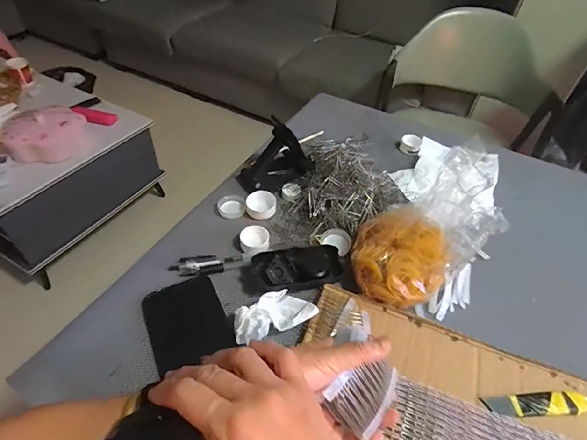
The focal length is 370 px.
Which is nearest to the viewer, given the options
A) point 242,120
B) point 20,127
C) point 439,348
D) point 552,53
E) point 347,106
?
point 439,348

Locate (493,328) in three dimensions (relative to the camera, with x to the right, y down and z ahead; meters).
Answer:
(0.332, 0.180, 0.616)

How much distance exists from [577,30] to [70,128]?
173.2 cm

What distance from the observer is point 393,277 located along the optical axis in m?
0.419

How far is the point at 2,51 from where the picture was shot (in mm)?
2103

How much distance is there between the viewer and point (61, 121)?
44.90 inches

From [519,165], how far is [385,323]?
1.480 feet

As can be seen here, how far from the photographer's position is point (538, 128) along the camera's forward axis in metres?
1.190

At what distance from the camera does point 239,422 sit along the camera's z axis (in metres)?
0.196

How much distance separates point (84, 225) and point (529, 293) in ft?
4.138

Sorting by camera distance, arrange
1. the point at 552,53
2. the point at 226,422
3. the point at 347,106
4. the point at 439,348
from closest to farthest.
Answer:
the point at 226,422
the point at 439,348
the point at 347,106
the point at 552,53

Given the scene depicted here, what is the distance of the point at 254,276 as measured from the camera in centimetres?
46.2

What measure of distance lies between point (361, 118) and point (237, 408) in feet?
2.499

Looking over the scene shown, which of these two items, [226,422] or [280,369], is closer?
[226,422]

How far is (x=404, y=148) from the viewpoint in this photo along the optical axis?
0.686m

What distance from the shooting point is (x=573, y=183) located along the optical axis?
0.653 meters

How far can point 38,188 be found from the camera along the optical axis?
1.058m

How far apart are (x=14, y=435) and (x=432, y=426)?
1.056 ft

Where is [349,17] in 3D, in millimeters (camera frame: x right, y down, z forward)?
(310, -1116, 2037)

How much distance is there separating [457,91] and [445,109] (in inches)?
3.67

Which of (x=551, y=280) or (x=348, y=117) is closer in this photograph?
(x=551, y=280)

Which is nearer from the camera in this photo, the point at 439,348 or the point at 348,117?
the point at 439,348

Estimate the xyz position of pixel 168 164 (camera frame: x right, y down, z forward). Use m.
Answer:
(-0.642, -0.287, 1.903)
